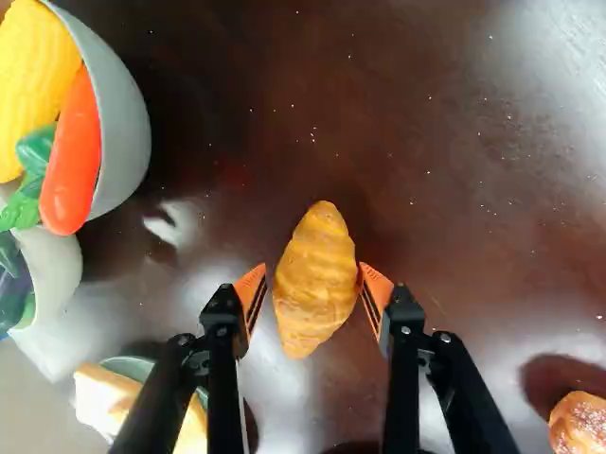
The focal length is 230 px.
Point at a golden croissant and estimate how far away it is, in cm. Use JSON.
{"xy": [316, 271], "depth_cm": 16.1}
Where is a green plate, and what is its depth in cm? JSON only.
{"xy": [135, 368], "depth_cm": 29.4}
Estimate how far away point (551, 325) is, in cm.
17.6
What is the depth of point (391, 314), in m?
0.126
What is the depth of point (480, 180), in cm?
15.9
